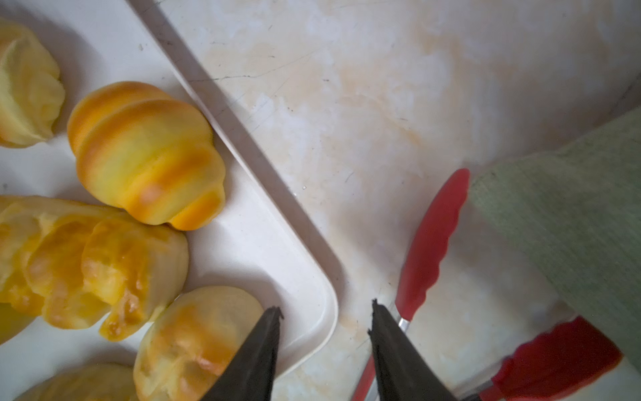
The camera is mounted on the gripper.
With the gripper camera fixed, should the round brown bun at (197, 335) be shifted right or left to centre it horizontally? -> right
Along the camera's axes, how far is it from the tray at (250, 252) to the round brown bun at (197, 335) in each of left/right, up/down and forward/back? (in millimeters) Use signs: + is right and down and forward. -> (-21, 37, -31)
